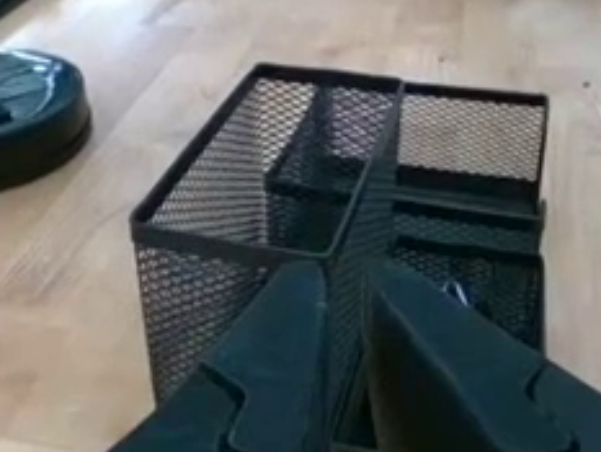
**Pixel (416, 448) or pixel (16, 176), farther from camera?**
Pixel (16, 176).

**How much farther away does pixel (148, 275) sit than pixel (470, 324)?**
Around 0.128m.

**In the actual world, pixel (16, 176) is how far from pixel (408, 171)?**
Around 0.194m.

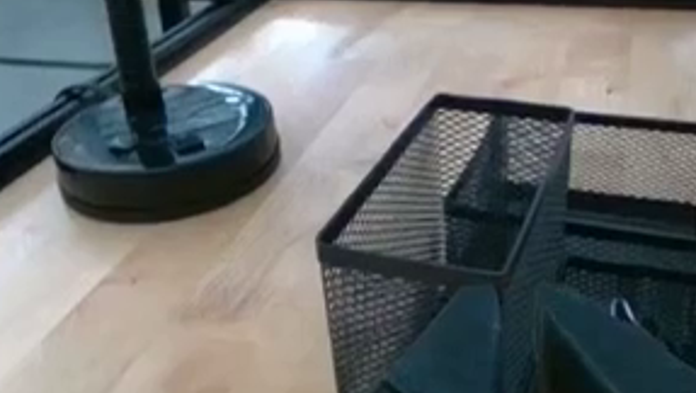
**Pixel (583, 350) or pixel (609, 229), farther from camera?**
Pixel (609, 229).

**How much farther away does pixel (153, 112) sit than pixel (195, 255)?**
Around 0.079m.

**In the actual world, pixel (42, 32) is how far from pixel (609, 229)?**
Around 3.448m.

